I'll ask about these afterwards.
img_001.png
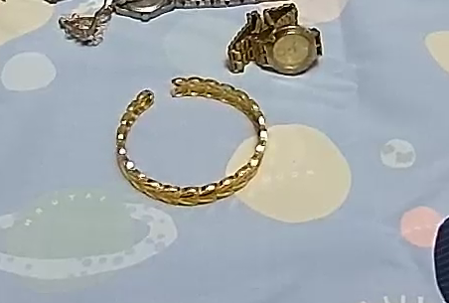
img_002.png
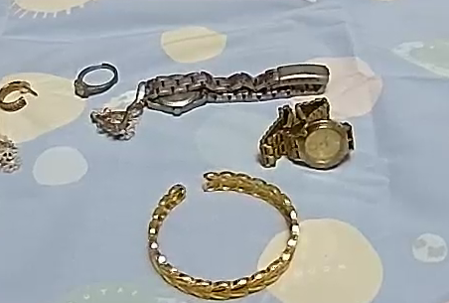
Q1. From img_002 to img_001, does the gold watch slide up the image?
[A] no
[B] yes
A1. [B]

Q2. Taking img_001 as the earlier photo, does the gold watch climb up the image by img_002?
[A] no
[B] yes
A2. [A]

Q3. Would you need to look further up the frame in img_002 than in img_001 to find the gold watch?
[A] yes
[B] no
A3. [B]

